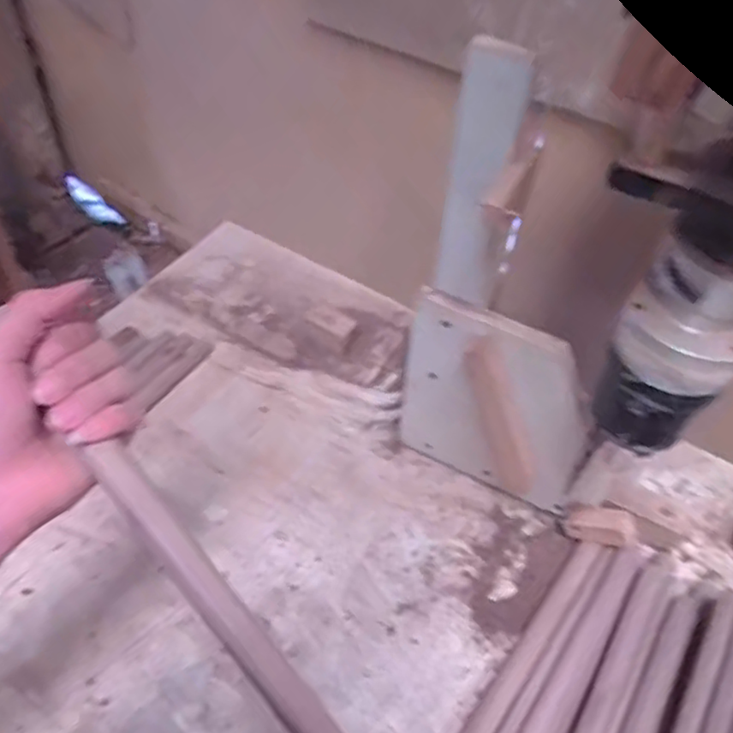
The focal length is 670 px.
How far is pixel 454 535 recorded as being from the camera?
635 mm

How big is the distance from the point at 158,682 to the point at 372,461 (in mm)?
276

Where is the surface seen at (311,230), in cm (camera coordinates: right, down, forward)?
(-18.2, -44.7, 219.2)

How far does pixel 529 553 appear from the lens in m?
0.62

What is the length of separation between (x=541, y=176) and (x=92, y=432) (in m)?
1.15

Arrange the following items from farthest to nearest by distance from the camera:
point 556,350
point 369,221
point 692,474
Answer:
1. point 369,221
2. point 692,474
3. point 556,350

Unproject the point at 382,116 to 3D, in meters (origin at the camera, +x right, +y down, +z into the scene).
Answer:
(0.045, -0.701, 1.870)

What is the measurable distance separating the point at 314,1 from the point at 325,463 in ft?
4.01

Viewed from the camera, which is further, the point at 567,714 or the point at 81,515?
the point at 81,515

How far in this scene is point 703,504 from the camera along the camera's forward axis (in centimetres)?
66.2

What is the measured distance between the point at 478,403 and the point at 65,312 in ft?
1.14

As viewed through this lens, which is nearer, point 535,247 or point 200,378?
point 200,378

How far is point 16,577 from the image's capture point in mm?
597

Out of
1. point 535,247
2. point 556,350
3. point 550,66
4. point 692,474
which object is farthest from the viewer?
point 535,247

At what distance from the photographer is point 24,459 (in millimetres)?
315

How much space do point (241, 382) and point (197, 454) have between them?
96mm

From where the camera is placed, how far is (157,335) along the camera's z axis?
0.76 m

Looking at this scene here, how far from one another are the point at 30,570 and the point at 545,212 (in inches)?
43.97

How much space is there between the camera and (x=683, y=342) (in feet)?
1.34

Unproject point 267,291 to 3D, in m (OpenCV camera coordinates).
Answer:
(-0.126, -0.095, 0.845)

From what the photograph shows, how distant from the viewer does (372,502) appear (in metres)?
0.65

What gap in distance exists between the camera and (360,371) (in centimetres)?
76.3

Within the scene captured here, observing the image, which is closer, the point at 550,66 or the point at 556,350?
the point at 556,350
